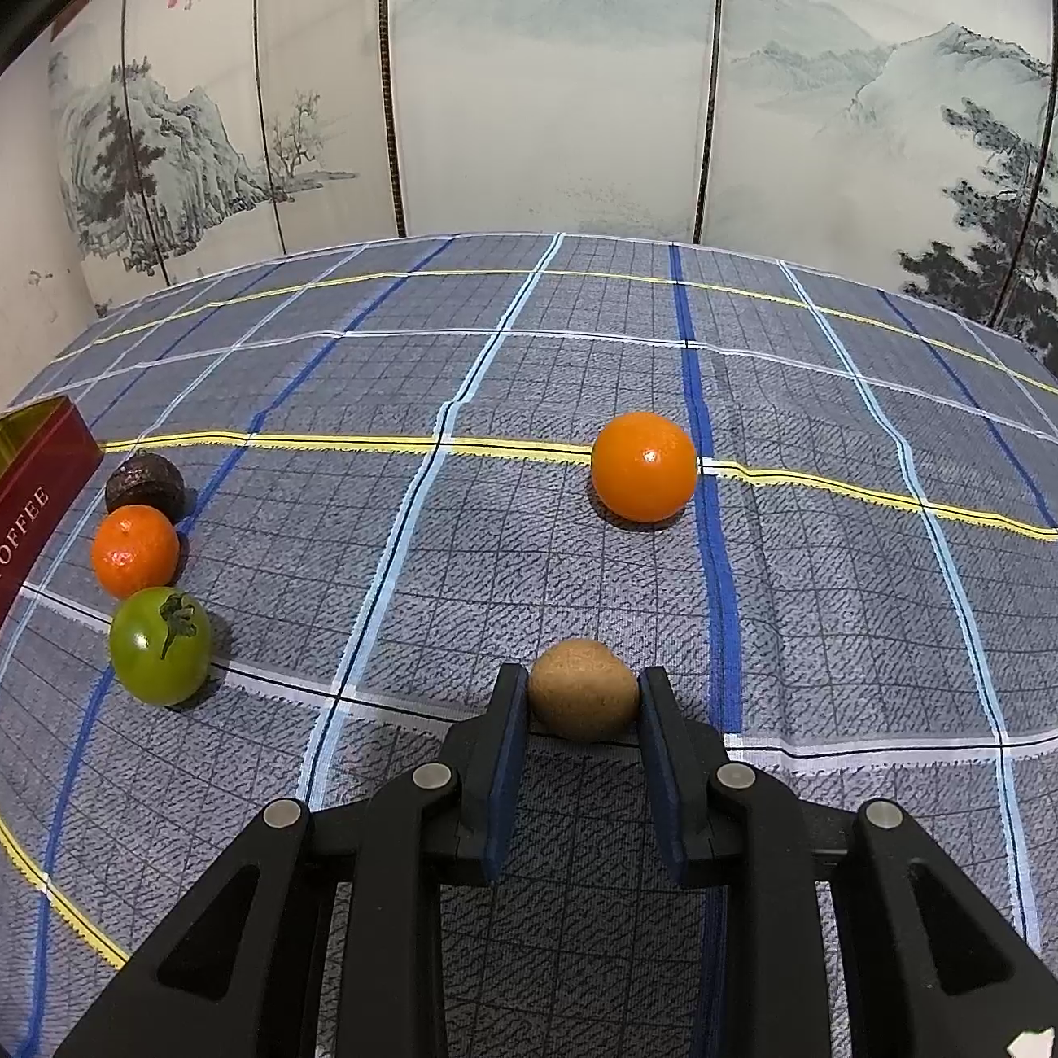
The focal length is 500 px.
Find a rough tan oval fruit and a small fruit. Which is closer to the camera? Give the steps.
Rough tan oval fruit: pixel (581, 688), depth ~ 10.7 cm
Small fruit: pixel (644, 456), depth ~ 14.7 cm
Depths: 10.7 < 14.7
Closer: rough tan oval fruit
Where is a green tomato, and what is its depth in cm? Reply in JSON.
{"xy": [160, 637], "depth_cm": 10.1}
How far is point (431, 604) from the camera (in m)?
0.145
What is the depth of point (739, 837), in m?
0.066
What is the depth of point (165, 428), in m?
0.214
